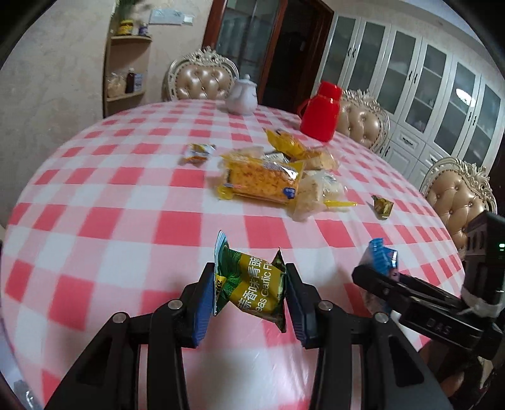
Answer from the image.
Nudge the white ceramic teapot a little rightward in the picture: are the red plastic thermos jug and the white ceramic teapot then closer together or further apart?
Closer together
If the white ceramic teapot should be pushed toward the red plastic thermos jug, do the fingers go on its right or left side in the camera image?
Left
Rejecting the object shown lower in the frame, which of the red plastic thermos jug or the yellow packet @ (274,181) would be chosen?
The red plastic thermos jug
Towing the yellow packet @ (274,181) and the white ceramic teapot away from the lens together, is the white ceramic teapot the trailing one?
No
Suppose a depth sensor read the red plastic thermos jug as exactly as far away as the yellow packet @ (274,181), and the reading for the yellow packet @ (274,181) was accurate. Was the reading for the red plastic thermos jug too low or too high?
Too low
